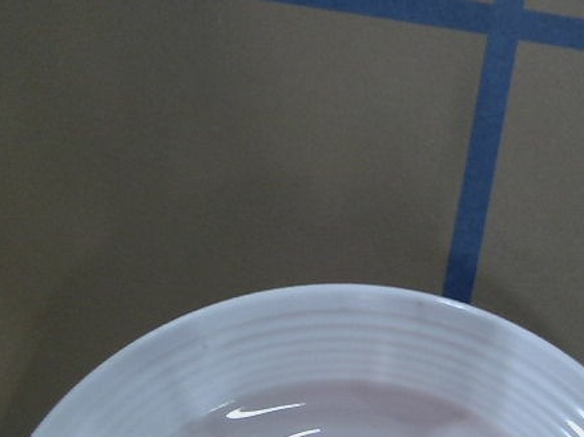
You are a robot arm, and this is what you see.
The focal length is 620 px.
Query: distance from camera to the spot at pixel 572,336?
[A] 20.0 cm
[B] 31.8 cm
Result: [A]
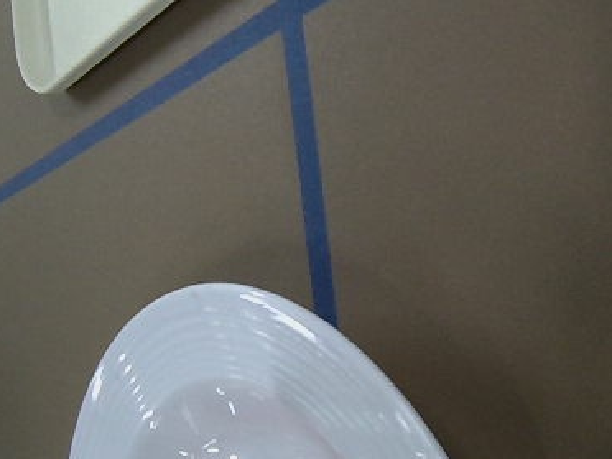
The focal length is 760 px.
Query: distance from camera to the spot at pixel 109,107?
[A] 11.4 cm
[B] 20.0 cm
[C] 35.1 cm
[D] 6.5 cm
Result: [C]
